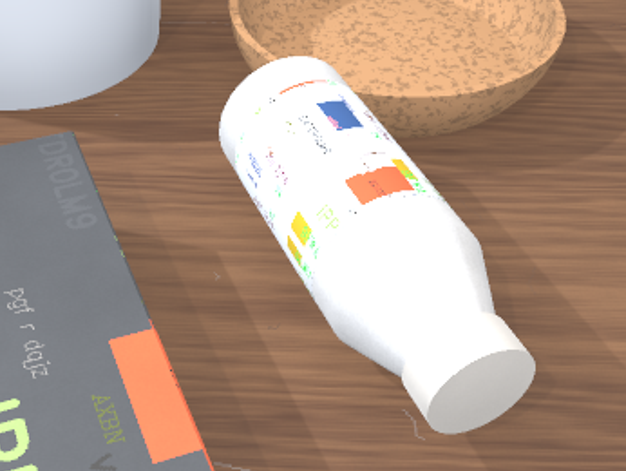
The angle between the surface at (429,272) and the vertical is 67°.
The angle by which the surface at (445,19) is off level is 0°.
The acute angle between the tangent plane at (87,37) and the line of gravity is 2°.
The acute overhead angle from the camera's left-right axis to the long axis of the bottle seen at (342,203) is 66°.
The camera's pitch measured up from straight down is 48°.
